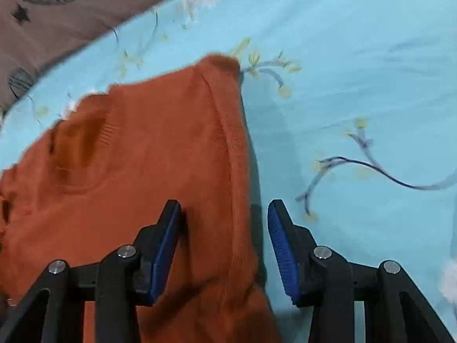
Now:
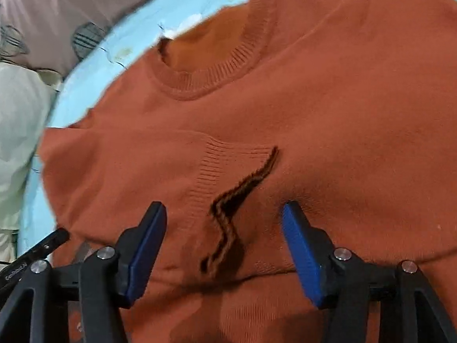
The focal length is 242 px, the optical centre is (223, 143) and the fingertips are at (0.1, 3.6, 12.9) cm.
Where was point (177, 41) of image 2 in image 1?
[61, 133]
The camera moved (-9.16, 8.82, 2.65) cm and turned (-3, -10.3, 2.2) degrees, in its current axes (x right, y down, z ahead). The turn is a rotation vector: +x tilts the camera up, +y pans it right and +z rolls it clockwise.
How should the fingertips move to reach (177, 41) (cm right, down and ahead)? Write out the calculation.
Match in image 1: (61, 133)
Lens distortion: significant, but it mostly cancels in the depth
With the camera's turn undone = (61, 133) rotated by (3, 10.3, -2.2) degrees = (117, 127)
Shift in y = 127 - 41 = 86 px
Pixels from centre = 127 - 143 = -16 px
Depth = (focal length · move down - pixels from centre · move ahead) / shift = (242 · 8.82 - (-16) · 2.65) / 86 = (2134.44 - (-42.4)) / 86 = 2176.84 / 86 = 25.3 cm
Right of the camera ≈ -5.2 cm
Down from the camera ≈ -11.4 cm
From the fingertips = (right, down, depth) - fingertips = (-5.2, -11.4, 25.3) - (0.1, 3.6, 12.9) = (-5.3, -15.0, 12.4) cm
If I closed now, would that point be between the fingertips? no
